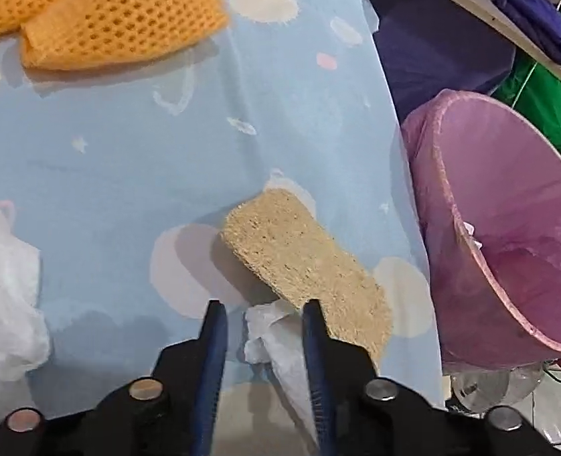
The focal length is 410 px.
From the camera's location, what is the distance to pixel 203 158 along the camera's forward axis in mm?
219

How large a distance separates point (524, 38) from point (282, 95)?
47.2 cm

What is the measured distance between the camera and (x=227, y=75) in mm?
255

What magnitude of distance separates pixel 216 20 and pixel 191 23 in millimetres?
19

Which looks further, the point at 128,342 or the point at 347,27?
the point at 347,27

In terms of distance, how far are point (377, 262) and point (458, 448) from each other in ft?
0.566

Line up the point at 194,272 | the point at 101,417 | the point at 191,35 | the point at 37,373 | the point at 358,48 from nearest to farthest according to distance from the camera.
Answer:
the point at 101,417, the point at 37,373, the point at 194,272, the point at 191,35, the point at 358,48

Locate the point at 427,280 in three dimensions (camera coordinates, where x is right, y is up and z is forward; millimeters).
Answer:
(94, -35, 252)

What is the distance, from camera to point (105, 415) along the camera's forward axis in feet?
0.223

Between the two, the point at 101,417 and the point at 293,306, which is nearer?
the point at 101,417

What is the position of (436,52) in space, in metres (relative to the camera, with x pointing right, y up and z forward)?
(0.281, 0.307, 0.649)

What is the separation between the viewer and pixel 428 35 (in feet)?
2.047

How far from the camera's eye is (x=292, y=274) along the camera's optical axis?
0.177 meters

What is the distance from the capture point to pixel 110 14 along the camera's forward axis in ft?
0.605

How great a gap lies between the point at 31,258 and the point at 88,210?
3.7 centimetres

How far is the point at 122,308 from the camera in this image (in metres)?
0.168

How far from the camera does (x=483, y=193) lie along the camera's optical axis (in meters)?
0.428

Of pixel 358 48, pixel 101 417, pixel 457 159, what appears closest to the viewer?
pixel 101 417

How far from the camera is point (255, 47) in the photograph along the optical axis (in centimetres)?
28.0

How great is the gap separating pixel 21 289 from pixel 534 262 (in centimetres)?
45.1

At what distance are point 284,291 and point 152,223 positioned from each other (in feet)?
0.235

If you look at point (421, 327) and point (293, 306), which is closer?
point (293, 306)

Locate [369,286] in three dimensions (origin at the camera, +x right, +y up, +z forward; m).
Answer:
(0.043, -0.028, 0.196)
